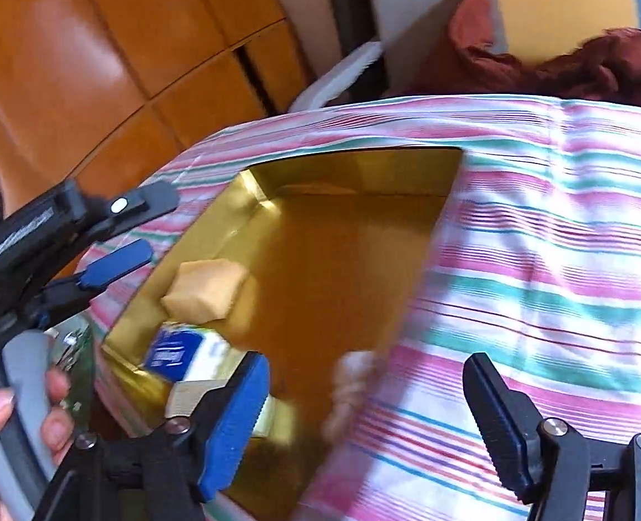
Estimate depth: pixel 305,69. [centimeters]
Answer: 131.6 cm
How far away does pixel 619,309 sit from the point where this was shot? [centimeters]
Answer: 14.9 cm
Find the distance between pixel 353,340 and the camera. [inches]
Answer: 9.1 in
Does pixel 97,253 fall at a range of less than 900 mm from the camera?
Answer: yes
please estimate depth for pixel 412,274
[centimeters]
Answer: 24.4 cm
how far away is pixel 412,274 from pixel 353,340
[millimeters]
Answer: 64 mm
